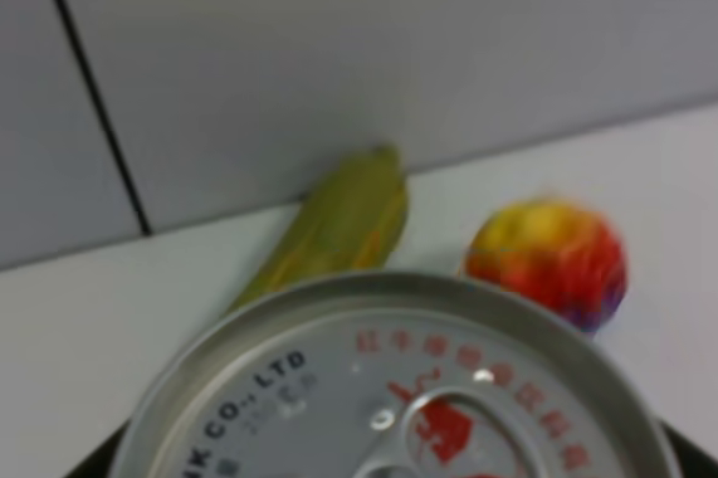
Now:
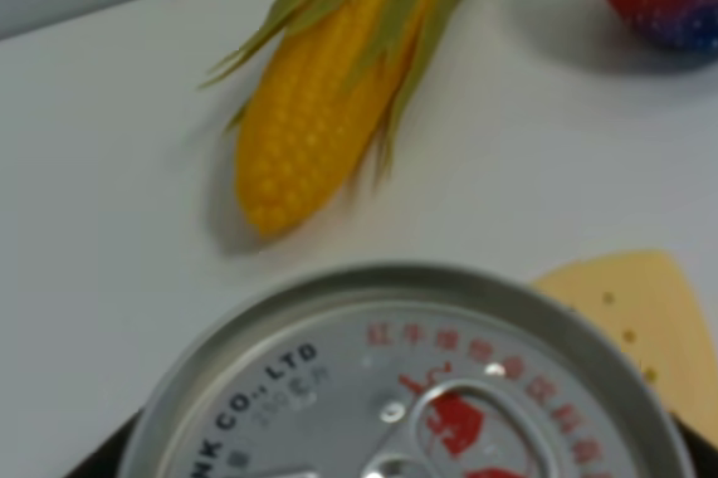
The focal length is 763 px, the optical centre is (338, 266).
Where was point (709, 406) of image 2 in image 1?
out of view
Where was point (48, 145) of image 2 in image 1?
[9, 396]
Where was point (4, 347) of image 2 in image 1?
out of view
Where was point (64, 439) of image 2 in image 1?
out of view
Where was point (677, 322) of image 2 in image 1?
out of view
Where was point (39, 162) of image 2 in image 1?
[1, 414]
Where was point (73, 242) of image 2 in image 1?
out of view
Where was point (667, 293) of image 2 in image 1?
out of view
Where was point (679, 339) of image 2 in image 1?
out of view
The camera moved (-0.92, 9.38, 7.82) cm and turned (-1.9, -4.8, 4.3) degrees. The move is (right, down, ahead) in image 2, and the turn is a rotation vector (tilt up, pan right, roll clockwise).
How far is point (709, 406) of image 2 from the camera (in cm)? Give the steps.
In image 1: out of view, so can't triangulate
Estimated depth ≈ 17.0 cm
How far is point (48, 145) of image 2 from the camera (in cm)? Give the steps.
In image 1: (9, 396)
Lens distortion: small
Without the rotation = (9, 396) rotated by (1.9, 4.8, -4.3) degrees = (93, 388)
Parallax in y = 388 - 145 = 243 px
Pixels from centre = 388 - 266 = 122 px
Depth = (focal length × move down - pixels from centre × move ahead) / parallax = (763 × 9.38 - 122 × 7.82) / 243 = (7156.94 - 954.04) / 243 = 6202.9 / 243 = 25.5 cm
